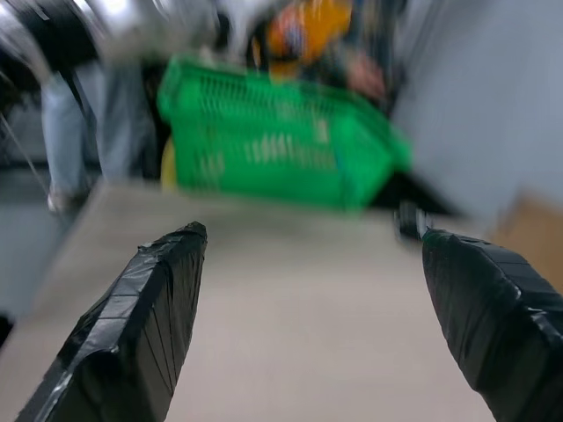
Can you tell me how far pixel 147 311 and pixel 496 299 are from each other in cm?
6.6

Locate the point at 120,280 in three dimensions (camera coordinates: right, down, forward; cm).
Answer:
(-3.0, 1.3, 6.6)

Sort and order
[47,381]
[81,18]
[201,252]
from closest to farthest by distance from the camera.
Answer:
1. [47,381]
2. [201,252]
3. [81,18]

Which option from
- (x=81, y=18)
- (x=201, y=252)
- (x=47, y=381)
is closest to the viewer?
(x=47, y=381)

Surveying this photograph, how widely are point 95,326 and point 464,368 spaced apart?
78 millimetres

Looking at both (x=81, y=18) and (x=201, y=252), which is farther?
(x=81, y=18)

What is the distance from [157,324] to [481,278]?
66mm

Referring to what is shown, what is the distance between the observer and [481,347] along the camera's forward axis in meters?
0.07

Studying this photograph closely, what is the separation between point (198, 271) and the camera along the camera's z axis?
0.10 m

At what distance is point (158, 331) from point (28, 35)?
0.31m

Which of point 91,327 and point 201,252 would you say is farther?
point 201,252

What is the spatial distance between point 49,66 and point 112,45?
0.175 ft

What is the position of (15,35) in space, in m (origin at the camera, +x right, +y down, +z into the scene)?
(-0.201, -0.135, 0.263)

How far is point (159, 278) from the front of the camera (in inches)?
2.66

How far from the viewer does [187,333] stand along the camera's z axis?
87mm

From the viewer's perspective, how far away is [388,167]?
0.58 m

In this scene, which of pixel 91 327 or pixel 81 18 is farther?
pixel 81 18

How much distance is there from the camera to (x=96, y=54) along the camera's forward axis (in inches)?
11.78

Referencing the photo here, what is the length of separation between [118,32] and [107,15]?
0.01 metres

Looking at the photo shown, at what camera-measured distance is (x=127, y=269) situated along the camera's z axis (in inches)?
2.71

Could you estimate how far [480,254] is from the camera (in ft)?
0.24

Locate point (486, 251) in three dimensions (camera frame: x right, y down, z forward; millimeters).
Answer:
(45, 9, 74)

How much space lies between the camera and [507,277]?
0.07 meters
